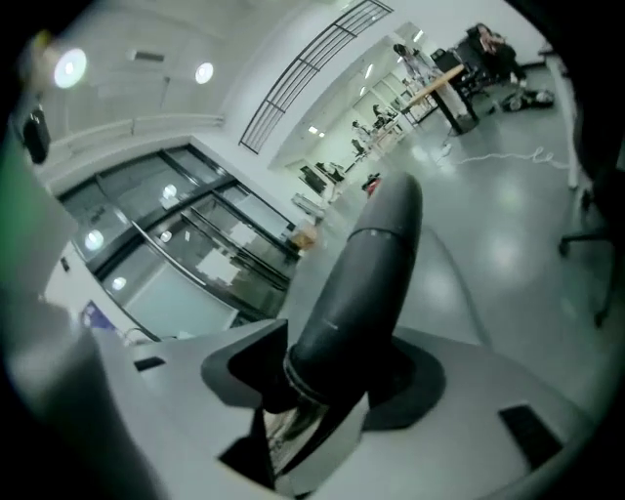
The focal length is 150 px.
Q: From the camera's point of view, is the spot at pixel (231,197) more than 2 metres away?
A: yes
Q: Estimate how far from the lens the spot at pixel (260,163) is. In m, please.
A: 4.13 metres
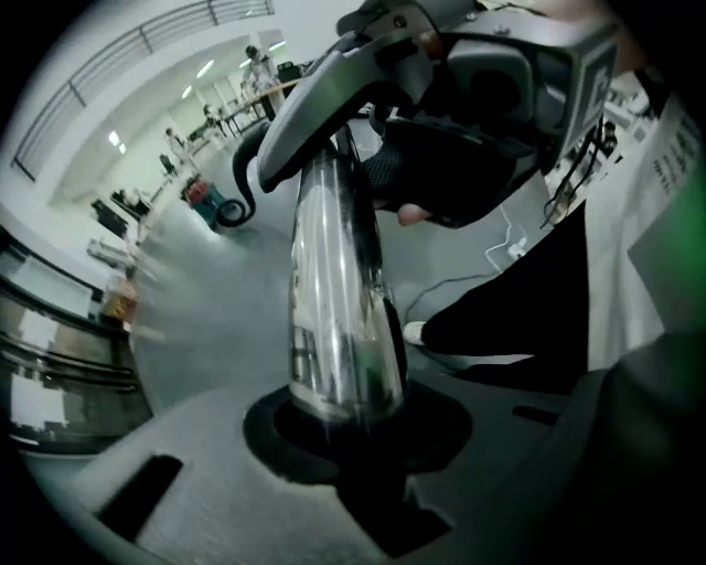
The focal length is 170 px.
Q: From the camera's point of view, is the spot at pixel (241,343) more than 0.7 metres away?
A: yes
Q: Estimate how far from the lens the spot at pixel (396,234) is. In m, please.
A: 1.01 metres
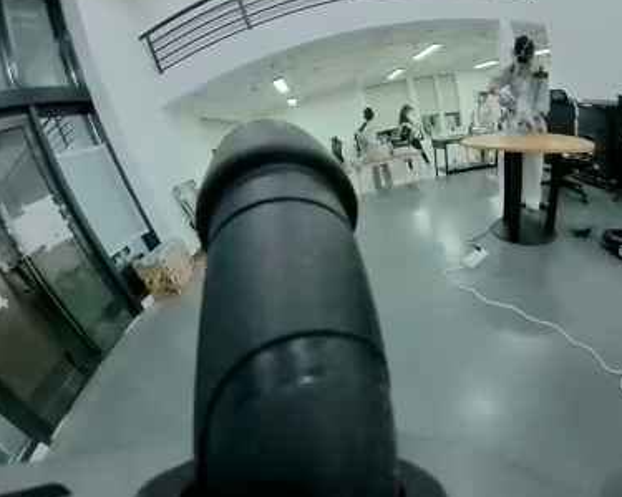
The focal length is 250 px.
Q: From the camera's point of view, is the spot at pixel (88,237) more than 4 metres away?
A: no
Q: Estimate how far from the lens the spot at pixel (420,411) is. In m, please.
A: 0.85 metres
